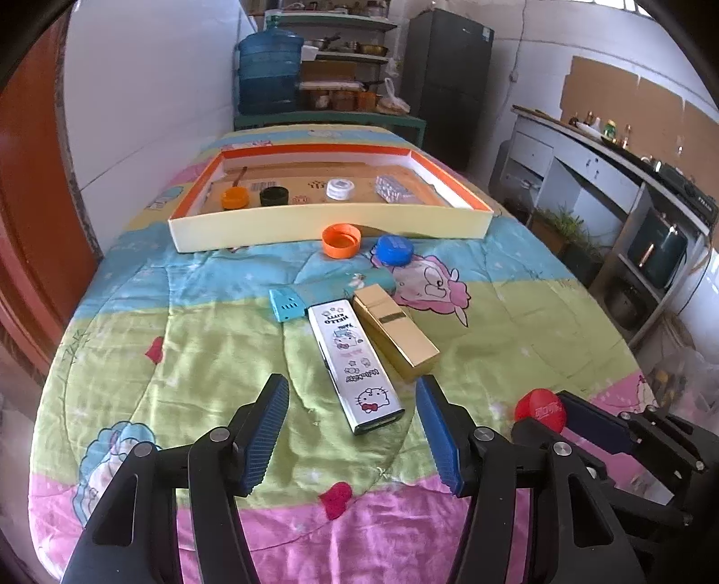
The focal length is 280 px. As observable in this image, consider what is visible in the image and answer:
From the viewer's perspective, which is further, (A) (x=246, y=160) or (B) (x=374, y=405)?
(A) (x=246, y=160)

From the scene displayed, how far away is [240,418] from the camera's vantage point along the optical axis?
83 mm

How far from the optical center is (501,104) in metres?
1.60

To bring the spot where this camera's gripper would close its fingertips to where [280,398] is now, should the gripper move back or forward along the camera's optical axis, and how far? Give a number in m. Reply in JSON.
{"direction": "back", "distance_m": 0.025}

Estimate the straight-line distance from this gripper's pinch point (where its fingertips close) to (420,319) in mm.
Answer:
69

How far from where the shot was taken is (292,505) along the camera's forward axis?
0.311ft

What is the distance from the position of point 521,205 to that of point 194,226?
1.70 metres

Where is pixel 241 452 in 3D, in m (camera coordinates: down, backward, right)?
(0.041, -0.067, -0.032)

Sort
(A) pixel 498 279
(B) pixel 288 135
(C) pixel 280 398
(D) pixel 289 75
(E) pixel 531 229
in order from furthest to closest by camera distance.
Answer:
(E) pixel 531 229 → (D) pixel 289 75 → (B) pixel 288 135 → (A) pixel 498 279 → (C) pixel 280 398

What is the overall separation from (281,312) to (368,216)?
0.373 ft

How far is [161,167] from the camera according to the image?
1.026 feet

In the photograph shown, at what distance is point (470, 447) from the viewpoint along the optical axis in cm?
7.1

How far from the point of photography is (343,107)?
3.179ft

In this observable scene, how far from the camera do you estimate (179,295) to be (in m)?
0.17

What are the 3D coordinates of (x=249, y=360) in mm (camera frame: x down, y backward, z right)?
(29, -144, -58)

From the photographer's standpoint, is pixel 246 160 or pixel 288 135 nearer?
pixel 246 160

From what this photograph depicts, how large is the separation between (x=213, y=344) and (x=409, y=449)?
12.1 cm

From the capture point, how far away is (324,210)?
8.22 inches

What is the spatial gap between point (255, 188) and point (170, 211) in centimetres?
10.5

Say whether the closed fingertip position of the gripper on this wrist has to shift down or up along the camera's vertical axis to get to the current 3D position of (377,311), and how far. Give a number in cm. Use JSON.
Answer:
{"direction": "up", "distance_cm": 3.3}

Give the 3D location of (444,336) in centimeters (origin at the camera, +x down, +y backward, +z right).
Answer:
(1.8, -16.8, 5.7)

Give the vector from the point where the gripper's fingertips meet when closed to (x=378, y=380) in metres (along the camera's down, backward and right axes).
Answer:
(0.000, -0.001, 0.012)

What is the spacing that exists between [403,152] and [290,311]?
0.36 metres

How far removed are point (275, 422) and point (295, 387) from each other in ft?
0.13

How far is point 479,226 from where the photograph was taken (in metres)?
0.25

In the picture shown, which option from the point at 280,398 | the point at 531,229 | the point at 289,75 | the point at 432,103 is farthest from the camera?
the point at 432,103
